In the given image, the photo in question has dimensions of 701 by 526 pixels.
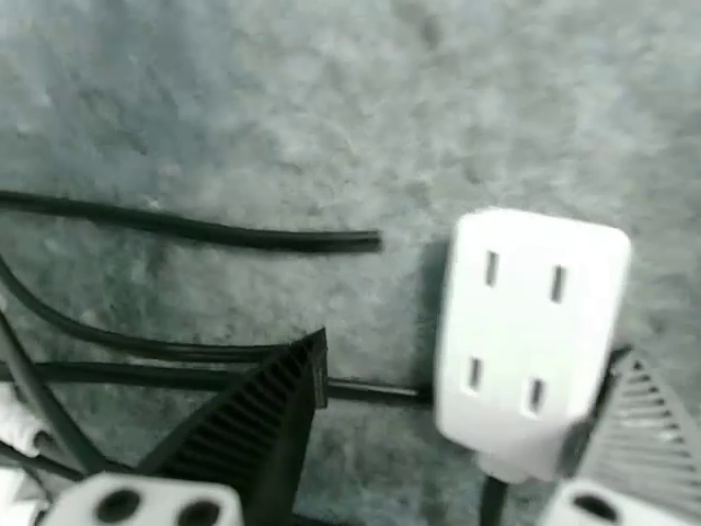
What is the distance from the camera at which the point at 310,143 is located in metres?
0.11

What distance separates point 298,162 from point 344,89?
0.02 m

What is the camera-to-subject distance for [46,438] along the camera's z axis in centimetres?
14.7

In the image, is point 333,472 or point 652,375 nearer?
point 652,375

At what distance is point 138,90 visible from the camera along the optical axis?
11.9cm

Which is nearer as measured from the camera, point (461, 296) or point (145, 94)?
point (461, 296)

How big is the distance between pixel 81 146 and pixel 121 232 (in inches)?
0.92

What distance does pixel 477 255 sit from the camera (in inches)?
3.70

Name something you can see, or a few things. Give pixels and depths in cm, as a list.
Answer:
- white outlet block (530,319): 9.2 cm

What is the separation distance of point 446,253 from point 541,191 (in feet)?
0.08

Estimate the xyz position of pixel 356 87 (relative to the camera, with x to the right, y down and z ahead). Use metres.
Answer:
(0.002, -0.038, 0.108)

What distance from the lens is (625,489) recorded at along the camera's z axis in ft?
0.24

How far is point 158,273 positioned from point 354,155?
0.06 metres

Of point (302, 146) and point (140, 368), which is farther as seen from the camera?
point (140, 368)

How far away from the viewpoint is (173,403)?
141mm

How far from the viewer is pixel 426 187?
111 millimetres

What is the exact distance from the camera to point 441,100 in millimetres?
106

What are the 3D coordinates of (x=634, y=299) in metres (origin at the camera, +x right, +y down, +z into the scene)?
(0.062, 0.008, 0.108)
